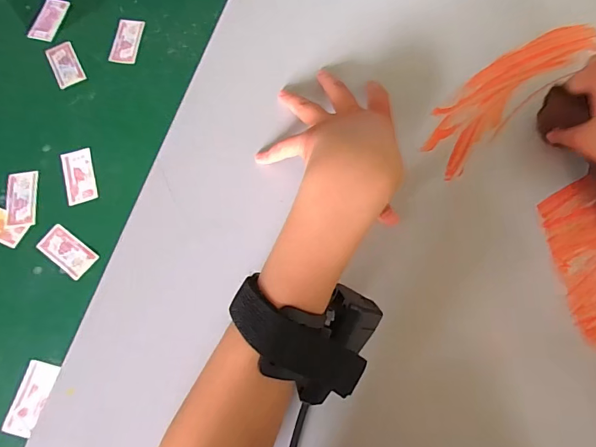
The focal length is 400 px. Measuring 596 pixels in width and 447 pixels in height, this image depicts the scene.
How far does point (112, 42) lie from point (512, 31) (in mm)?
1184

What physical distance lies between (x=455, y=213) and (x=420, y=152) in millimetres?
57

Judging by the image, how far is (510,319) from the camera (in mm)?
282

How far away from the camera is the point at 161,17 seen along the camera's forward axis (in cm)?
120.1

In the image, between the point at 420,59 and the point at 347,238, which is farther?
the point at 420,59

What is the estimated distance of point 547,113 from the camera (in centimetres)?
29.0

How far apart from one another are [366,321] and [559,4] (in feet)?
1.170

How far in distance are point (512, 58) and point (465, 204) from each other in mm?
143

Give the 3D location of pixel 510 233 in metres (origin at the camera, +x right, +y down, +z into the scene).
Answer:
(0.162, 0.007, 0.293)

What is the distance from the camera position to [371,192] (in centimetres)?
20.1

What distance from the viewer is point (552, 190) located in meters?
0.299

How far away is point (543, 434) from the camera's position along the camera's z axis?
26.4cm

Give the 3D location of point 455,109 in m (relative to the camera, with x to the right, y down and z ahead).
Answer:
(0.133, -0.097, 0.325)

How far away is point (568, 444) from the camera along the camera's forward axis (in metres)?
0.259

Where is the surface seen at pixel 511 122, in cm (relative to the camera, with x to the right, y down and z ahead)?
(17.8, -8.4, 31.7)

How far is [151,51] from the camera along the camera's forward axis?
118.9cm

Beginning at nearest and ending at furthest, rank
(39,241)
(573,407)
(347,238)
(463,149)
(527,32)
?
1. (347,238)
2. (573,407)
3. (463,149)
4. (527,32)
5. (39,241)

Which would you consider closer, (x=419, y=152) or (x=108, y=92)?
(x=419, y=152)

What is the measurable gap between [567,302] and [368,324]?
15.6 centimetres

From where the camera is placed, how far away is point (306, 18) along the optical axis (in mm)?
354

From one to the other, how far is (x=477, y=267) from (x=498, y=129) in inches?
4.64

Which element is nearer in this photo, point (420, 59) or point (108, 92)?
point (420, 59)

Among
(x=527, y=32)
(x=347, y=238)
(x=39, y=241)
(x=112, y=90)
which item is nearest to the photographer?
(x=347, y=238)
